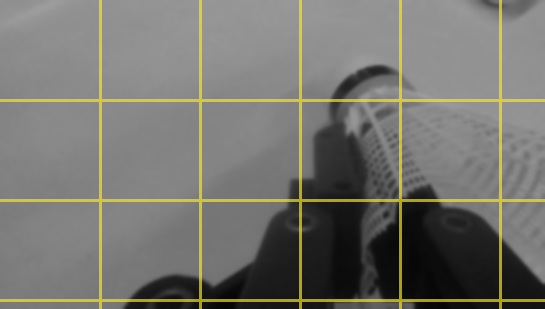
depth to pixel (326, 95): 152 millimeters
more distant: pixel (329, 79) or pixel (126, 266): Pixel (329, 79)
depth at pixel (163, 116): 148 millimeters
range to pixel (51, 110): 149 millimeters
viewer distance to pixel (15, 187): 133 millimeters
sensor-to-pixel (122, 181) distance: 134 millimeters
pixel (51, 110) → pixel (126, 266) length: 67 millimeters
